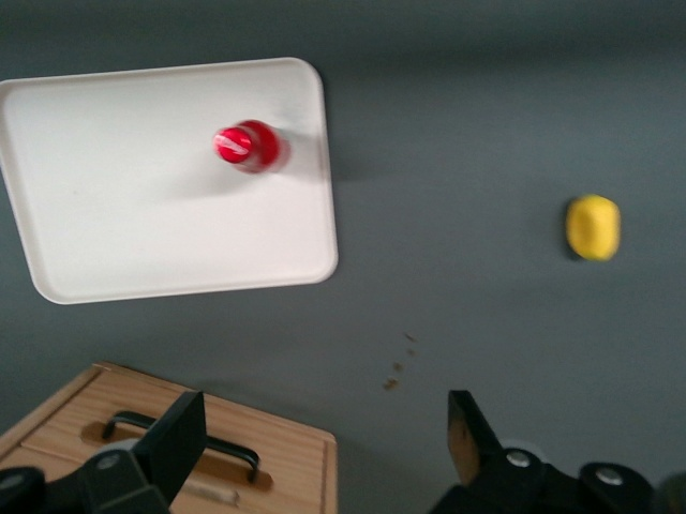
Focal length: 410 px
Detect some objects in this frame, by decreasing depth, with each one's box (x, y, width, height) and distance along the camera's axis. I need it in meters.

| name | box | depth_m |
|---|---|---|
| white tray | [0, 58, 338, 245] | 0.494 |
| yellow block | [566, 195, 55, 66] | 0.489 |
| wooden box | [0, 363, 338, 151] | 0.484 |
| red bottle | [213, 120, 74, 53] | 0.358 |

